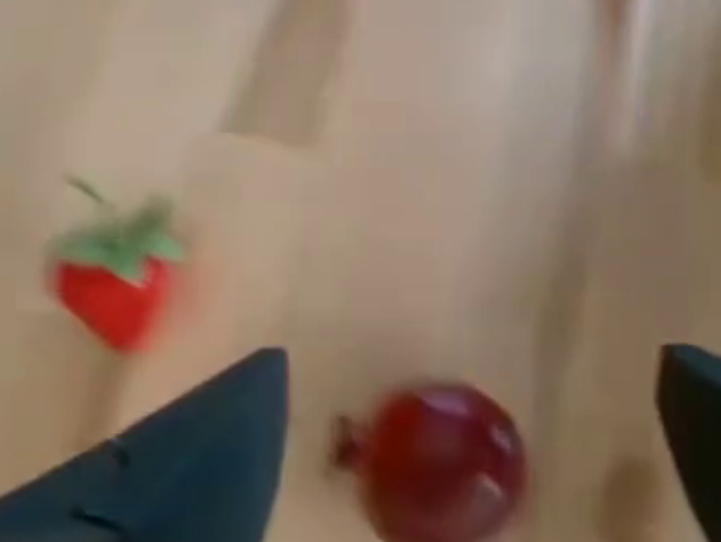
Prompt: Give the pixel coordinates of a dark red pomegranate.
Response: <439, 470>

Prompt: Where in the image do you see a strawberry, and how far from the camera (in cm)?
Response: <111, 284>, 19.6 cm

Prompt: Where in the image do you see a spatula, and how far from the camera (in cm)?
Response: I don't see any spatula in this image.

